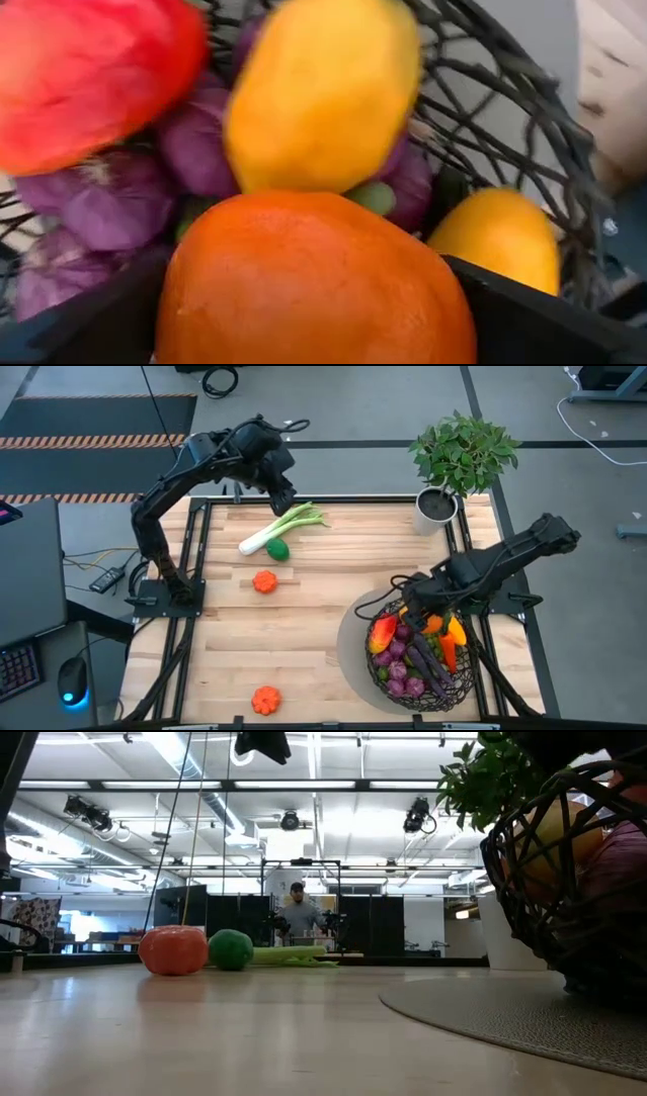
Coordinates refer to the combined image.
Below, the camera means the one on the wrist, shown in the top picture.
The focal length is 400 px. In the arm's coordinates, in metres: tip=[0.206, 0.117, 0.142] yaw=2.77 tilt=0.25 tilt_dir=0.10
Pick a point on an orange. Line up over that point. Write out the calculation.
Orange: pixel (315, 303)
Spot straight below the gripper: (305, 270)
Offset right in the image ≈ 0.005 m
Offset up in the image ≈ 0.015 m (measured in the arm's xy plane; from this camera angle, the point appears below the landing spot)
Image right, in the arm's axes = (cos(yaw), sin(yaw)) = (cos(2.77), sin(2.77)) = (-0.932, 0.363)
Image up, in the arm's axes = (-sin(yaw), cos(yaw)) = (-0.363, -0.932)
Move = offset right × image right + offset up × image up = 0.005 × (-0.932, 0.363) + 0.015 × (-0.363, -0.932) = (-0.010, -0.012) m
Target = tip + move = (0.206, 0.117) + (-0.010, -0.012) = (0.196, 0.105) m
Length of the move = √((-0.010)² + (-0.012)²) = 0.016 m
Already lined up (within 0.02 m)? 0.016 < 0.02, so yes
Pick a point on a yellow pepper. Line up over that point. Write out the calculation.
Yellow pepper: pixel (321, 83)
Spot straight below the gripper: (305, 270)
Offset right in the image ≈ -0.002 m
Offset up in the image ≈ 0.046 m
Image right, in the arm's axes = (cos(yaw), sin(yaw)) = (cos(2.77), sin(2.77)) = (-0.932, 0.363)
Image up, in the arm's axes = (-sin(yaw), cos(yaw)) = (-0.363, -0.932)
Move = offset right × image right + offset up × image up = -0.002 × (-0.932, 0.363) + 0.046 × (-0.363, -0.932) = (-0.015, -0.044) m
Target = tip + move = (0.206, 0.117) + (-0.015, -0.044) = (0.191, 0.073) m
Length of the move = √((-0.015)² + (-0.044)²) = 0.046 m
Already lined up (within 0.02 m)? 0.046 ≥ 0.02, so no
